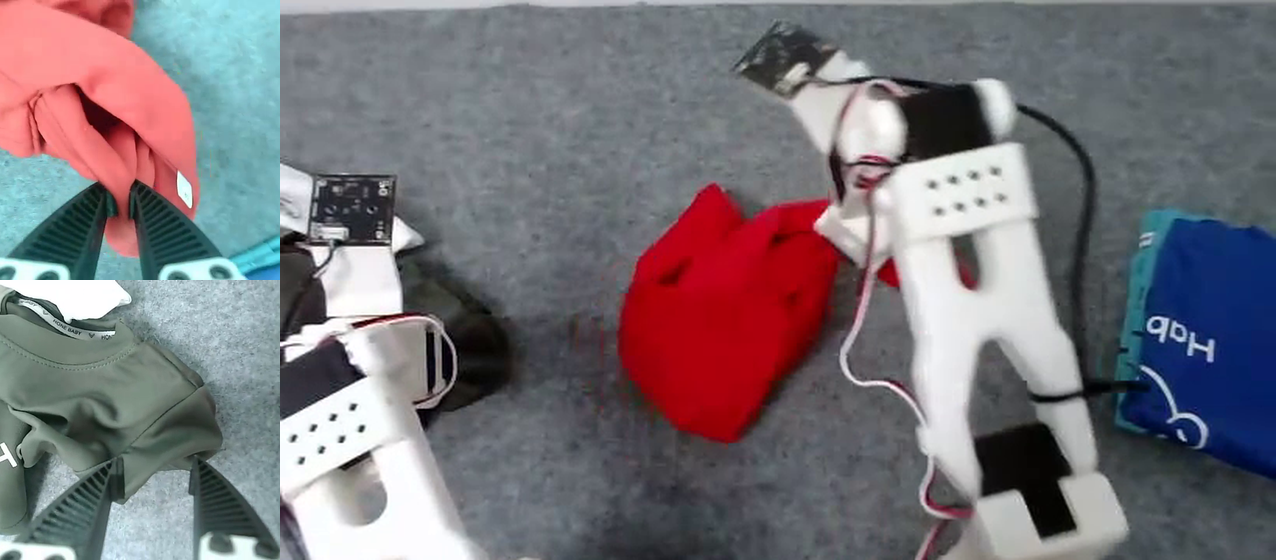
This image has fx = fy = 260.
What's the depth to the point at column 184, row 77?
24.3 centimetres from the camera.
From where the camera stands, is the point at column 236, row 55 or the point at column 158, row 244 closer?
The point at column 158, row 244 is nearer the lens.
Estimate depth: the point at column 274, row 189.
The point at column 274, row 189 sits about 28.5 centimetres away.
The point at column 96, row 219 vs the point at column 27, row 261: how much deeper into the scene is the first?
2.5 centimetres more distance.
What's the distance from my viewpoint to the point at column 232, row 144?
Roughly 26.6 centimetres.
